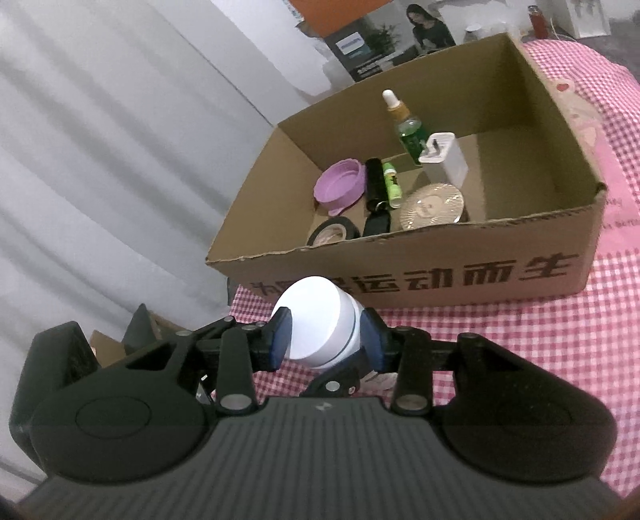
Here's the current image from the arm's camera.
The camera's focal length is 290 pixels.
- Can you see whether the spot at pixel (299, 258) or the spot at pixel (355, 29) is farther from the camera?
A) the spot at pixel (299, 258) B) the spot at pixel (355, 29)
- B
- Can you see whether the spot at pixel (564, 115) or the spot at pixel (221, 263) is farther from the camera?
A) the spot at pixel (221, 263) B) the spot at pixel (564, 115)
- A
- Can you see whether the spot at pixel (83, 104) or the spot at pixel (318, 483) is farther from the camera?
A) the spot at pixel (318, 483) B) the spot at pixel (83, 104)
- B
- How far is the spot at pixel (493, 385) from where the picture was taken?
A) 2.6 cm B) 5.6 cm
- B
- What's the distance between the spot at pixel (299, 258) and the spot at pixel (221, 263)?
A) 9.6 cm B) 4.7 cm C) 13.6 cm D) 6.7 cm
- A
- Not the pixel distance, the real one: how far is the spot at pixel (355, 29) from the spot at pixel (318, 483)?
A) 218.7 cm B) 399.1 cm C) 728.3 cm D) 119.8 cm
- D
